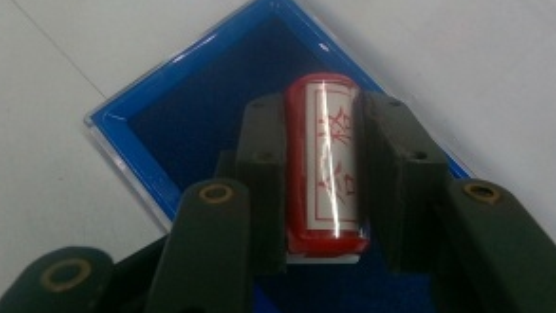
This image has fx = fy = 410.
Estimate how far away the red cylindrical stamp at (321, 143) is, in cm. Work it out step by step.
Actual size ≈ 3.9 cm
Endpoints: (317, 75), (328, 256)
Size in the image = sqrt((328 - 317)^2 + (256 - 75)^2) = 181 px
Depth = focal length * actual size / size in the image = 410 * 3.9 / 181 = 8.8 cm
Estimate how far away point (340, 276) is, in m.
0.126
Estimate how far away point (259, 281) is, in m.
0.123
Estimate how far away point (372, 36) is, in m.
0.174
